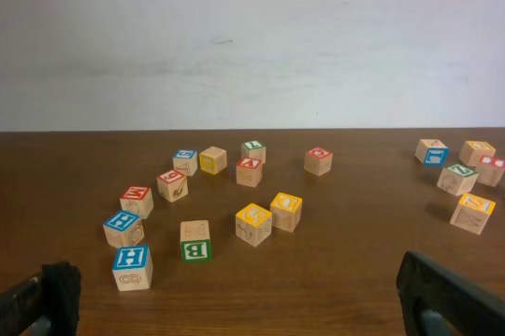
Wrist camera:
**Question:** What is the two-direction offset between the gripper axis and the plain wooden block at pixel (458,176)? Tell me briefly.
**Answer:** Go 30.5 centimeters right and 11.4 centimeters down.

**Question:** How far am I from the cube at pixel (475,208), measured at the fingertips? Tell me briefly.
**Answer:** 37.1 centimeters from the fingertips.

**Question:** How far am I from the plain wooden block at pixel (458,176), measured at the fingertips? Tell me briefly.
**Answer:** 43.3 centimeters from the fingertips.

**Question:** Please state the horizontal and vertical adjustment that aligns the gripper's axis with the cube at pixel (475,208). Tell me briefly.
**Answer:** Go 27.8 centimeters right and 11.8 centimeters down.

